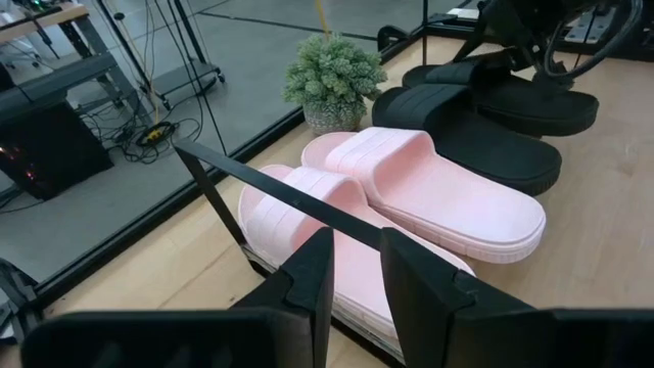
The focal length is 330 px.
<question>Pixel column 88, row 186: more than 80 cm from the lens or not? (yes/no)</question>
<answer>Yes.</answer>
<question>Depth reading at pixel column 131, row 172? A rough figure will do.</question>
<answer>That's 212 cm.</answer>
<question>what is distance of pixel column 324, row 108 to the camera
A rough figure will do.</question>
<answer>Somewhere near 46 cm.</answer>
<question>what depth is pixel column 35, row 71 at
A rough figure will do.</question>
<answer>Maybe 210 cm.</answer>
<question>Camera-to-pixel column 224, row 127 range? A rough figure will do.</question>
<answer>It's about 234 cm away.</answer>
